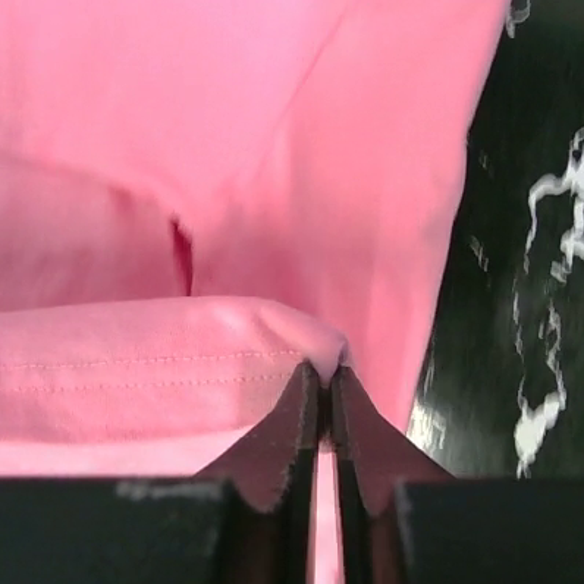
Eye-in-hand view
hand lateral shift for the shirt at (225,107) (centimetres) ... left: 3.5
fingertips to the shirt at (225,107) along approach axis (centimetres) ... 10.0
